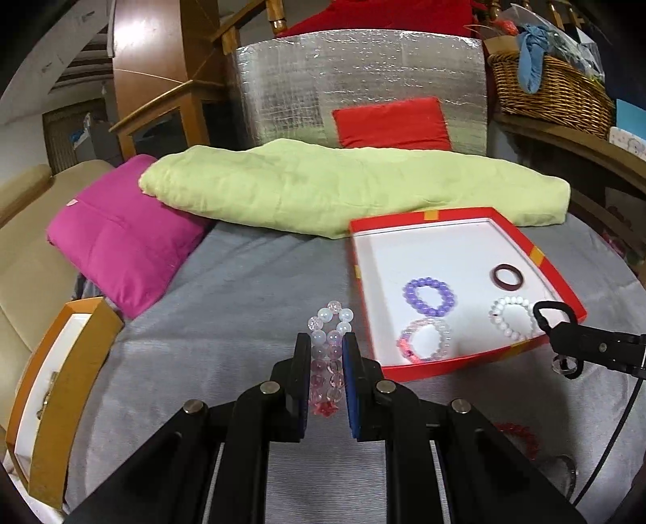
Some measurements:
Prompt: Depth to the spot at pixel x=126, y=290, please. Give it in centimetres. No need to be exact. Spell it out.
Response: thirty-one centimetres

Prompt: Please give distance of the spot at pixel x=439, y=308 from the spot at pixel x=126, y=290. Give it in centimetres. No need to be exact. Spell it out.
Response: forty-five centimetres

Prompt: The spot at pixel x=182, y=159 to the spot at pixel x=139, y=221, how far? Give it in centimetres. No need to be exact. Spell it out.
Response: fourteen centimetres

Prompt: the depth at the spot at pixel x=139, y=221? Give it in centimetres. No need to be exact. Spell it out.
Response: thirty-six centimetres

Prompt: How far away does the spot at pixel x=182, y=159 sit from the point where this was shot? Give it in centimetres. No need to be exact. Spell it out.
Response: thirty-eight centimetres

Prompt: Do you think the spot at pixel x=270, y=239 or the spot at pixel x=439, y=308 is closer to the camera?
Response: the spot at pixel x=439, y=308

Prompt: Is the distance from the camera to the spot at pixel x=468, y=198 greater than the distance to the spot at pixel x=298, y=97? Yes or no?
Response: no

